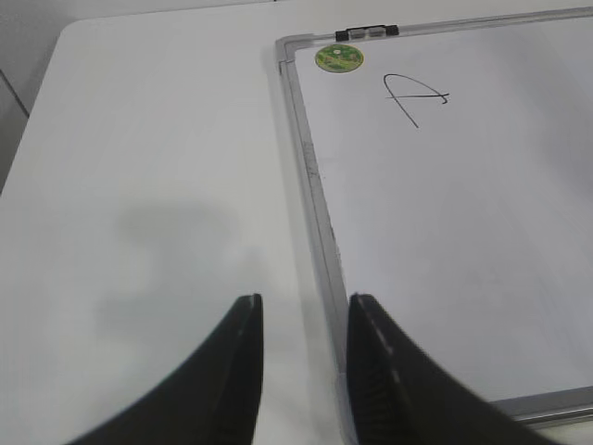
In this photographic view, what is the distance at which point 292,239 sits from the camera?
39.2cm

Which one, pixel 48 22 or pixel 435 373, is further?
pixel 48 22

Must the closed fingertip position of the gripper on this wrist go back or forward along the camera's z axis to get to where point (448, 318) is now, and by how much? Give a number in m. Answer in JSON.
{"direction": "forward", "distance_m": 0.216}

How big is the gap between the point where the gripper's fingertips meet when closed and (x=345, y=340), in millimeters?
225

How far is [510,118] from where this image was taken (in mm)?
463

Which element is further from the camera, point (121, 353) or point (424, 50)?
point (424, 50)

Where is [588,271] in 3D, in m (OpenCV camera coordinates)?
(0.226, 0.049, 0.355)

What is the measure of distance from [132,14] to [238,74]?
0.699 feet

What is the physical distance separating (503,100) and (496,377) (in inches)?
11.62

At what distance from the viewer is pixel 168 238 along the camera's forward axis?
1.303 ft

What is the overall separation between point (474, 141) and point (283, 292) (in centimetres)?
24.0

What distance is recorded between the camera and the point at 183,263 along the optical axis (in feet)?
1.250

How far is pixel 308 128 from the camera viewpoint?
466 mm

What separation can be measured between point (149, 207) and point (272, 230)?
11.7 cm

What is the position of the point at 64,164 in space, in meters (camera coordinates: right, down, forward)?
(-0.230, -0.042, 0.455)

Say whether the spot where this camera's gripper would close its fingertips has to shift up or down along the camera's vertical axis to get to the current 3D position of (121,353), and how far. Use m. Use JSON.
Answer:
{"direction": "down", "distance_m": 0.071}

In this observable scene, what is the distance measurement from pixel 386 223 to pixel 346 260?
0.051 metres

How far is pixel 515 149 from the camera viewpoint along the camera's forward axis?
1.430 feet

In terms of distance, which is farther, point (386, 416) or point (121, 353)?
point (121, 353)

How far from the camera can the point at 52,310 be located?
358 millimetres

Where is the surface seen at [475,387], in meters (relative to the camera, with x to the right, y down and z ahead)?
(0.120, 0.120, 0.307)

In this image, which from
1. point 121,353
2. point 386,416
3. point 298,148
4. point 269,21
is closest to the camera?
point 386,416

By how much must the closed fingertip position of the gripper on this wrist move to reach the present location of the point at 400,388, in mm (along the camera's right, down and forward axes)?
(14, -6, -44)

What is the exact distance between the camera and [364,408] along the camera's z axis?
0.097m

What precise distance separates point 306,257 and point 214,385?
12.01 inches

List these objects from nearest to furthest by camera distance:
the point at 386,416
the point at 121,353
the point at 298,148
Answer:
the point at 386,416
the point at 121,353
the point at 298,148

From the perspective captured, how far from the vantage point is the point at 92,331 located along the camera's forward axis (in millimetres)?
346
